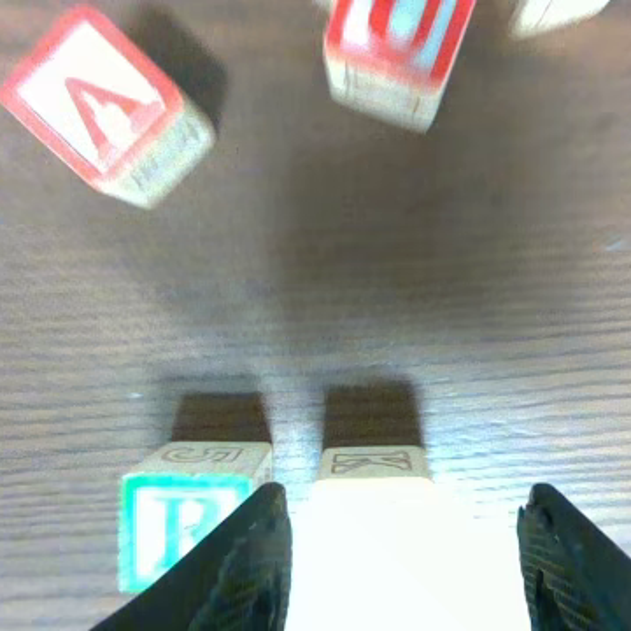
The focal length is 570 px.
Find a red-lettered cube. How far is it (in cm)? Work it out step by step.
Position in the image: (93, 99)
Endpoints: (63, 159), (154, 64)
Size in the image = √((154 − 63)² + (159 − 64)²) = 132 px
Physical size ≈ 3.0 cm
Depth = focal length × physical size ÷ size in the image = 570 × 3.0 ÷ 132 = 13.0 cm
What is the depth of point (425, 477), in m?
0.140
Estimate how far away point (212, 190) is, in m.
0.160
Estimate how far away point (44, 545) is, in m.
0.162
